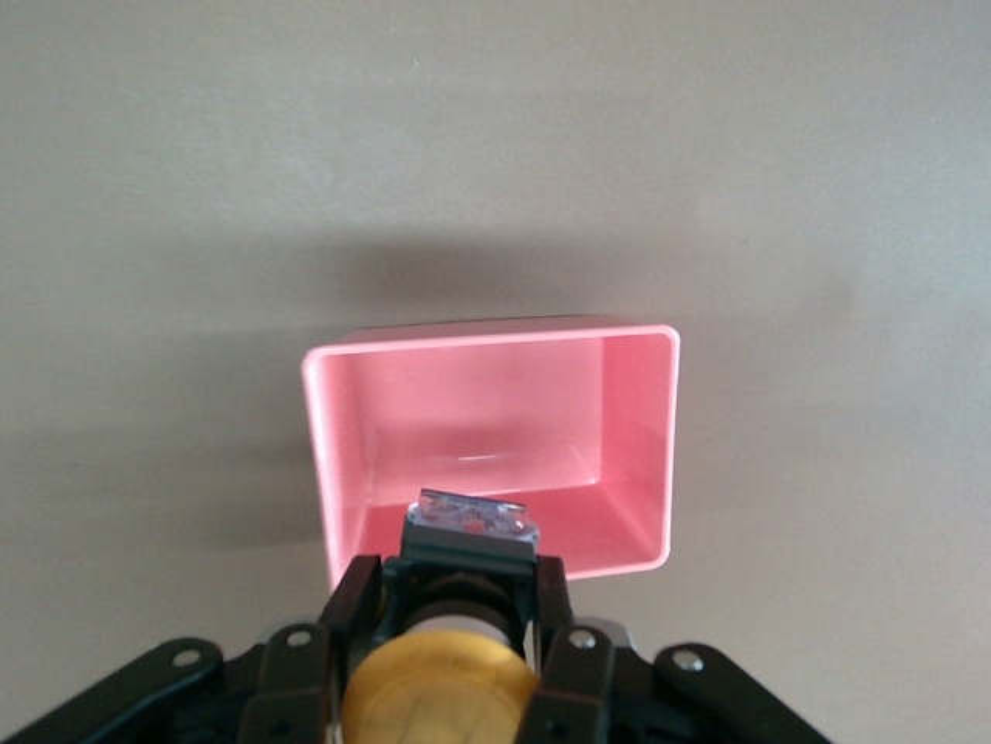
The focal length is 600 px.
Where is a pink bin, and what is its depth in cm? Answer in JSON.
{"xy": [496, 417], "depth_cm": 31.0}
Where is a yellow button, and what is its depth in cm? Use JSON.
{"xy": [435, 692], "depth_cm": 10.7}
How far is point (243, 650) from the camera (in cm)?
31.9
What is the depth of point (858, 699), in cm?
40.2
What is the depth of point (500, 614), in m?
0.13
